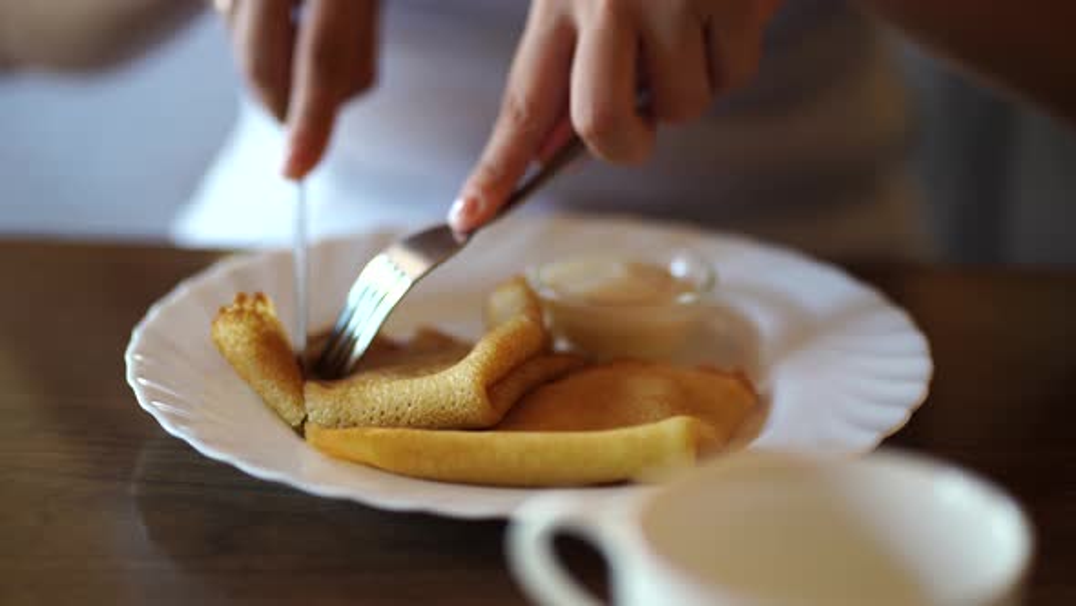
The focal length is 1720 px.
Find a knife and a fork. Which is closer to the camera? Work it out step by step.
Knife: at (300, 271), depth ≈ 59.1 cm
Fork: at (409, 272), depth ≈ 51.7 cm
Depths: 51.7 < 59.1
Answer: fork
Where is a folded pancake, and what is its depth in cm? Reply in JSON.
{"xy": [569, 431], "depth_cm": 46.8}
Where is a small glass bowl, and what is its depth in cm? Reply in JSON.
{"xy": [628, 313], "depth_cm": 54.9}
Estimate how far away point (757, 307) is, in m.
0.593
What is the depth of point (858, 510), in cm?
34.5
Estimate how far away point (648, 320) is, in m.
0.552
